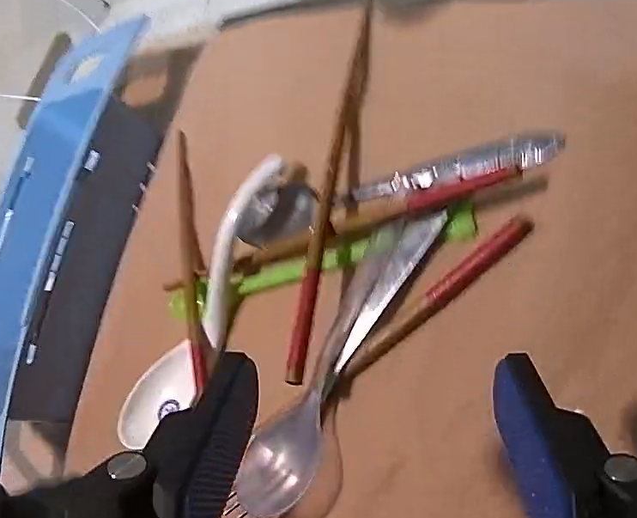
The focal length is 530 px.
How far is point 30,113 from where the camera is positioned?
0.612 meters

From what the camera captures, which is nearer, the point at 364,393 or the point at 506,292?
the point at 506,292

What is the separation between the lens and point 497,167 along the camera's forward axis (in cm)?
19.9

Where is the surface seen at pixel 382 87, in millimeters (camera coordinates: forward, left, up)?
(255, -31, 86)

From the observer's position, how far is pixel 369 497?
195mm

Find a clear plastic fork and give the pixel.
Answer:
(284,460)

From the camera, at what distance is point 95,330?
37.4 cm

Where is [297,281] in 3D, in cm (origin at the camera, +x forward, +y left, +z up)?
(25.1, 1.0, -1.1)

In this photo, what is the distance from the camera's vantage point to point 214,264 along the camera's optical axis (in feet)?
0.852

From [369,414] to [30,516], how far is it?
6.04 inches

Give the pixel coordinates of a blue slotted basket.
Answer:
[45,232]

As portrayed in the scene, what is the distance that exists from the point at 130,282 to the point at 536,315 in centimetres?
27.1

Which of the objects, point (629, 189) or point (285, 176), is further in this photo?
point (285, 176)

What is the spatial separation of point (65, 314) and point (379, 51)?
276 mm

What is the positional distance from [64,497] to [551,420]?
0.280 feet

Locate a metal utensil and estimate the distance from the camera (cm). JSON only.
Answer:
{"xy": [457, 167], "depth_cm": 21.4}

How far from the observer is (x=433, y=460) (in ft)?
0.607

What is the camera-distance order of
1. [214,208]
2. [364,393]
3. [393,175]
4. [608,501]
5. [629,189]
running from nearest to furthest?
[608,501] → [629,189] → [364,393] → [393,175] → [214,208]

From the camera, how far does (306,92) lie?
11.51 inches

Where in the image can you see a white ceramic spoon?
(152, 408)

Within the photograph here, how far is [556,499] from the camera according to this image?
0.070 m
